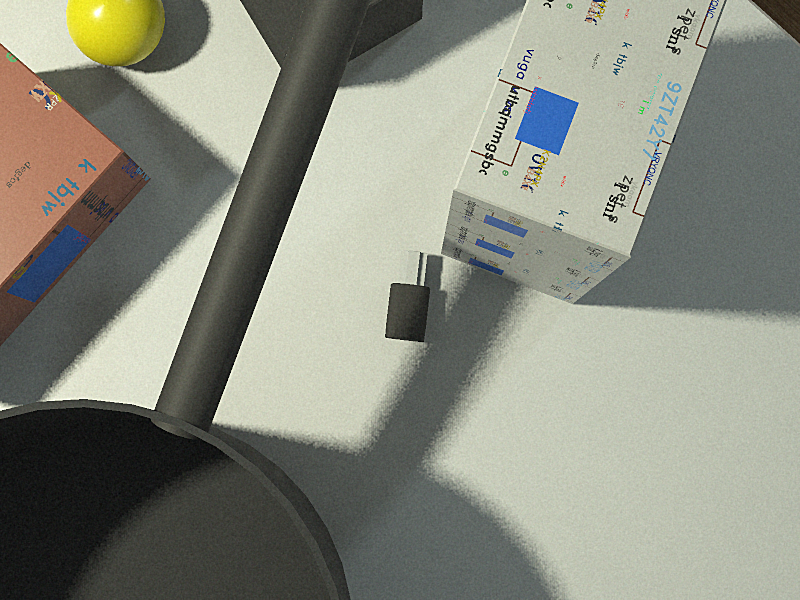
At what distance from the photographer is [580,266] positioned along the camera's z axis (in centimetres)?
53.5

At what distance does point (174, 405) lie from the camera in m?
0.53

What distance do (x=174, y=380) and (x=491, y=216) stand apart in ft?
0.43

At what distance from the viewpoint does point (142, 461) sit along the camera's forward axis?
63.6 cm

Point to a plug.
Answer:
(408, 299)

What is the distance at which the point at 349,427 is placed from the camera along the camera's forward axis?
0.64 m

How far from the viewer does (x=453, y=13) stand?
25.95 inches

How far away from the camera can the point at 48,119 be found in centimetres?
59.0

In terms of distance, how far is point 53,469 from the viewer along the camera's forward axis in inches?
25.05

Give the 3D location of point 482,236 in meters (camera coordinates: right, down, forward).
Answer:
(0.032, -0.024, 0.554)

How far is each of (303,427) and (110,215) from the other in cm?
12.7

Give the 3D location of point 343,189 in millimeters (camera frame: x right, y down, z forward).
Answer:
(-25, -50, 652)

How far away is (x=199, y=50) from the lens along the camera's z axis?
658 millimetres

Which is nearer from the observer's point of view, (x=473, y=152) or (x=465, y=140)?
(x=473, y=152)

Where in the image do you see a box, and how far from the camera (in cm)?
(576, 139), 48.1 cm

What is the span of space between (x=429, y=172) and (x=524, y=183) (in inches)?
6.92

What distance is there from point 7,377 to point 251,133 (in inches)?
6.07
